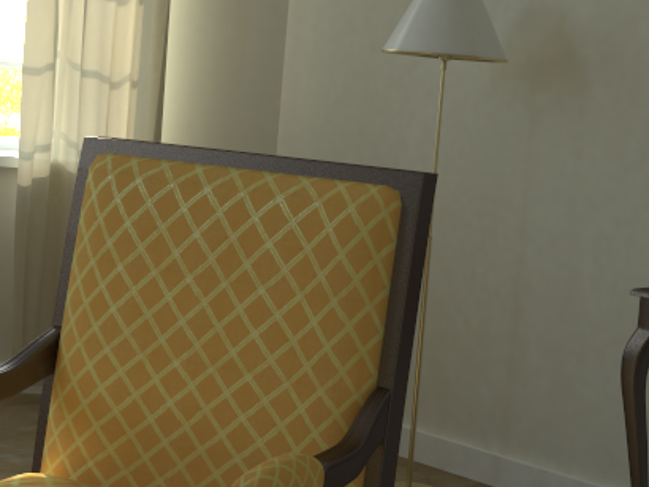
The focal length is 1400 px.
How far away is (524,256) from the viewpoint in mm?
4350

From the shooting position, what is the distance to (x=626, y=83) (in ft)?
13.3

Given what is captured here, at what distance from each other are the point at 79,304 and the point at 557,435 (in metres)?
2.25

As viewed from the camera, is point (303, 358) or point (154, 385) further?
point (154, 385)

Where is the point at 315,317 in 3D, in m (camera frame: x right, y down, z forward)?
(-0.01, 0.11, 2.13)

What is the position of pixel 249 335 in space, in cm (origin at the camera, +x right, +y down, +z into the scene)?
(-11, 14, 219)

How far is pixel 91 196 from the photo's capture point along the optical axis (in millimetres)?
2392

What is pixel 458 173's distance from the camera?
4.55 metres

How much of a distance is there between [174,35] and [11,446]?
1569mm

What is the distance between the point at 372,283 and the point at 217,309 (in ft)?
0.88

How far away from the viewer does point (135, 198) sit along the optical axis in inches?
91.9

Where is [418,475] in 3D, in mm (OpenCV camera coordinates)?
(303, 734, 4529)

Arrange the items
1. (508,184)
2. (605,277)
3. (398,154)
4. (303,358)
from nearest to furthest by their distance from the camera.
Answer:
(303,358)
(605,277)
(508,184)
(398,154)

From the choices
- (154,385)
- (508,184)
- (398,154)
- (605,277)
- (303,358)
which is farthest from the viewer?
(398,154)

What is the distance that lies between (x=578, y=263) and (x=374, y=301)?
7.22 feet

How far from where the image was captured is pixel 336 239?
2.13 meters

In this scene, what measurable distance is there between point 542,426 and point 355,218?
92.9 inches

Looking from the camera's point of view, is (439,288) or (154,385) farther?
(439,288)

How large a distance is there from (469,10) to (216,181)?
6.43ft

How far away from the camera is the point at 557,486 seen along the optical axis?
4251 millimetres

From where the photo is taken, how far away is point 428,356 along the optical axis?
467cm

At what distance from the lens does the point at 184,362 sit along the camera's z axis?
2.25m

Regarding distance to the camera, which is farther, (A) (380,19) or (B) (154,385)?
(A) (380,19)
